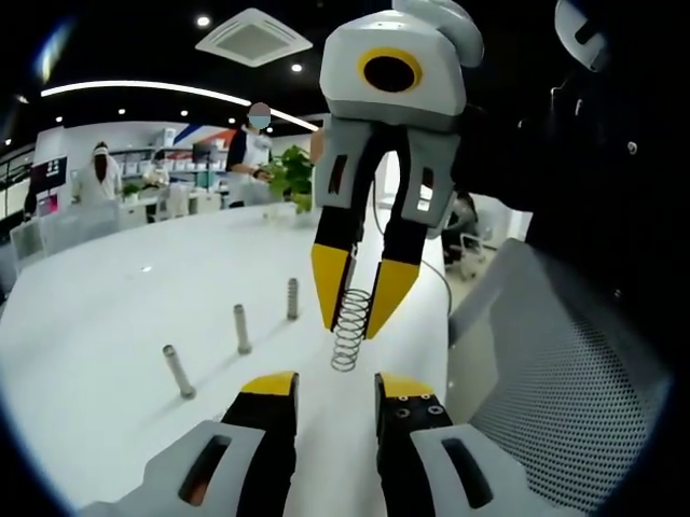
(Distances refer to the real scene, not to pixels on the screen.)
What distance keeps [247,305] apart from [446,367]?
0.285 metres

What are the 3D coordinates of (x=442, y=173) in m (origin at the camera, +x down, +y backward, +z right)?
(-0.052, -0.112, 0.056)

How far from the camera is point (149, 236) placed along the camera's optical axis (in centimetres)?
60.2

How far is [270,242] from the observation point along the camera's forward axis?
0.644 meters

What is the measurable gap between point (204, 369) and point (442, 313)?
0.352 metres

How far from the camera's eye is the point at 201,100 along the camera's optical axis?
2.971 m

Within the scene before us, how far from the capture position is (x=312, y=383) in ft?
0.655

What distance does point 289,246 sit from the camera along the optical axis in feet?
2.063

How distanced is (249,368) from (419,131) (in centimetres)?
24.9

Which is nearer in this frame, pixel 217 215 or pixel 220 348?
pixel 220 348

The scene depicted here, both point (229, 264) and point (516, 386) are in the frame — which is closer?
point (516, 386)

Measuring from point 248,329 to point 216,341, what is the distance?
47 mm

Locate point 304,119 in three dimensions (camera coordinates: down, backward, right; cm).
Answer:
(-332.3, -429.1, -84.6)

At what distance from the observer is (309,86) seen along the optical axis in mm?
3130

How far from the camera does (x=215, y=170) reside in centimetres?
343.7

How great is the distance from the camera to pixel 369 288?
42.0 centimetres

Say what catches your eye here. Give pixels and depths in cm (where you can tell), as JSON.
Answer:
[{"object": "curved white light strip", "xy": [139, 84]}, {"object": "square white air vent", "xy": [254, 33]}, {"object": "leafy green potted plant", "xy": [289, 179], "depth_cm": 79.8}]

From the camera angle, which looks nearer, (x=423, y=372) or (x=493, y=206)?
(x=423, y=372)
